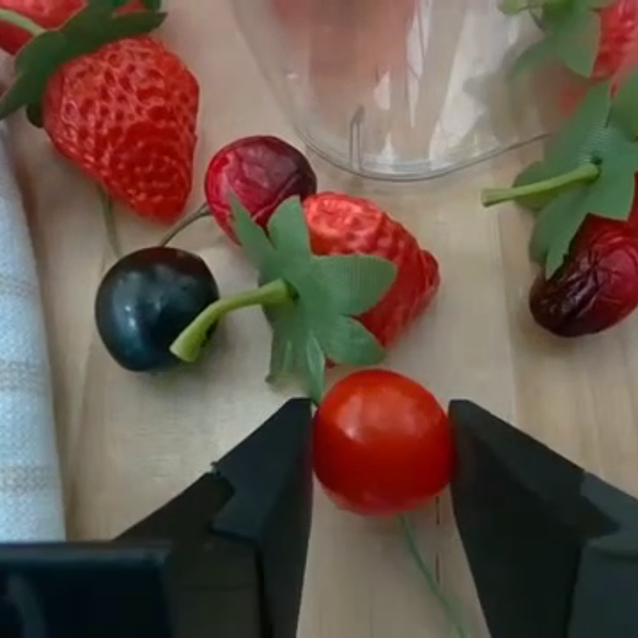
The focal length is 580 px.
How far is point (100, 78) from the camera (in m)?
0.108
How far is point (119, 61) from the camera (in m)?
0.110
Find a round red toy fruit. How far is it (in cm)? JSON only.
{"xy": [381, 426], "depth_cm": 9.5}
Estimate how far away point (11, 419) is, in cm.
10.0
